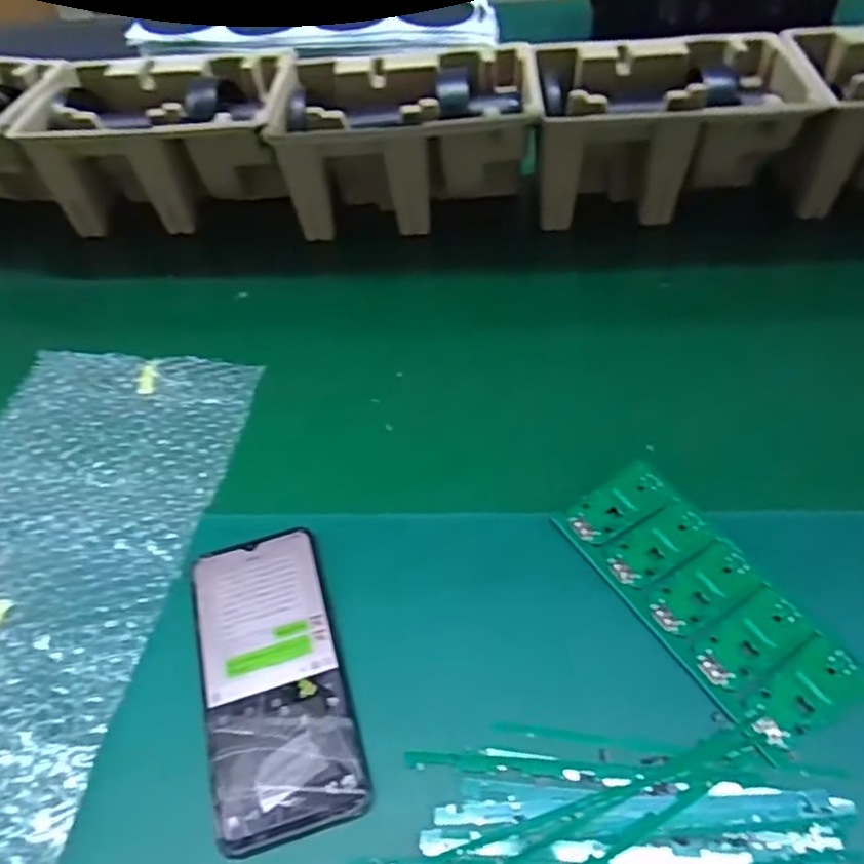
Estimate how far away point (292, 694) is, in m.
0.361
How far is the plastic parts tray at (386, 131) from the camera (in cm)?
62.6
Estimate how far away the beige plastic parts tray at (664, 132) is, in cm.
60.7
